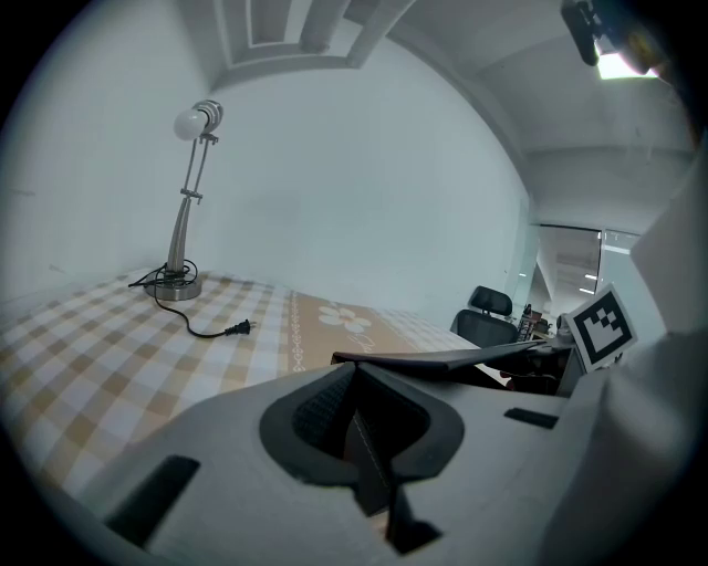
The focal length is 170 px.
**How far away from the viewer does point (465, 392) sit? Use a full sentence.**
The camera is separated from point (465, 392) by 61 millimetres.

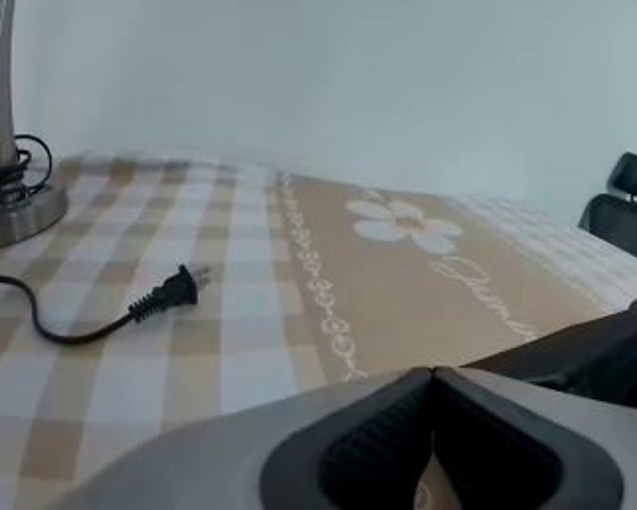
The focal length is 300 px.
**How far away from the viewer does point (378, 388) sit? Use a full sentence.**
The camera is separated from point (378, 388) by 95 millimetres.

